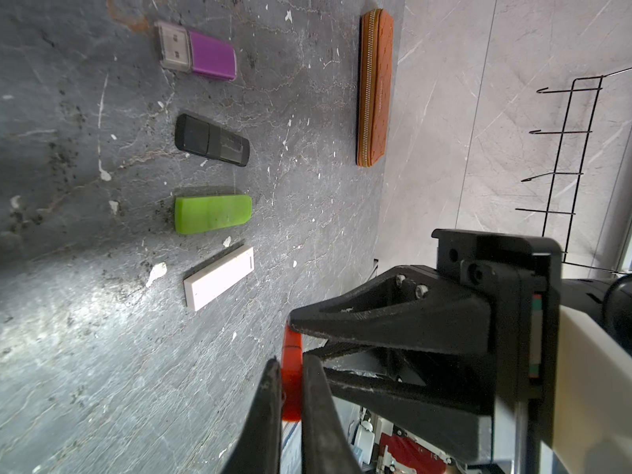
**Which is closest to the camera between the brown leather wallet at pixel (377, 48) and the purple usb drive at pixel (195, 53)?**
purple usb drive

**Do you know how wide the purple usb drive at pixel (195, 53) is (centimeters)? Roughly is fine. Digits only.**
2

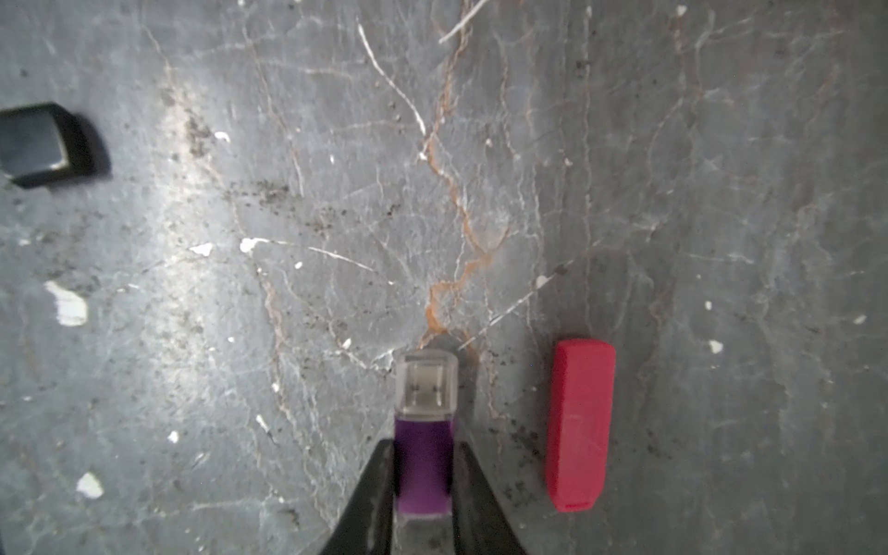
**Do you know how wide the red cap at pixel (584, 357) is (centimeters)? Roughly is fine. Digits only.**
2

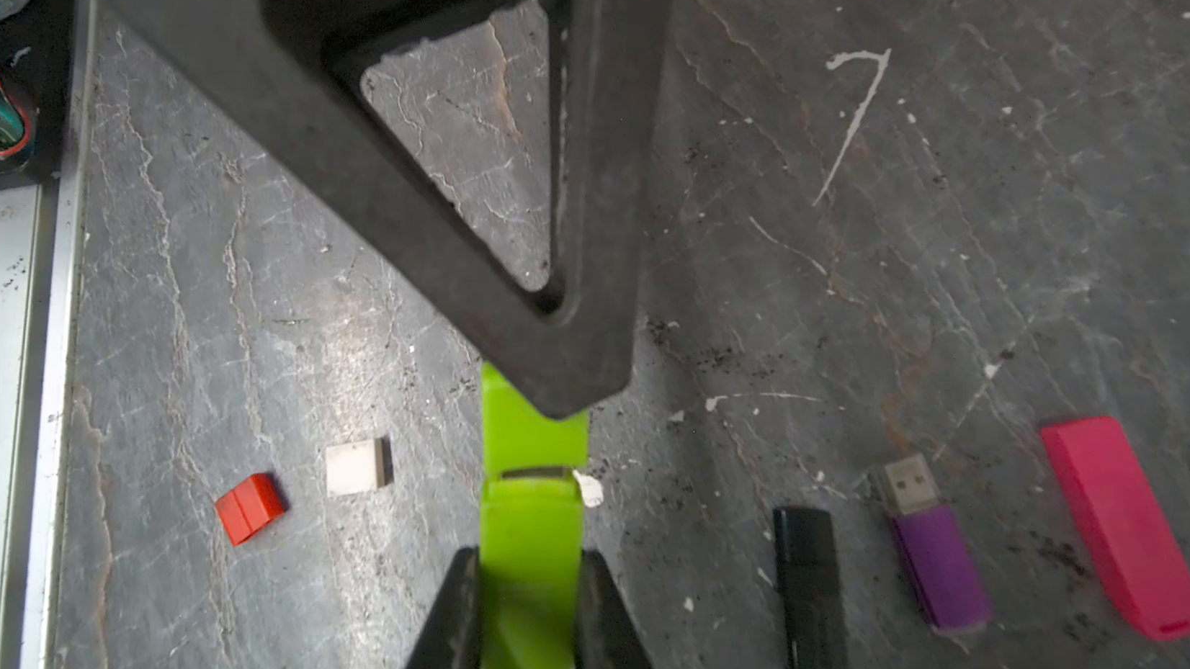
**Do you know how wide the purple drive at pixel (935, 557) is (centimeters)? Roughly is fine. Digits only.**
2

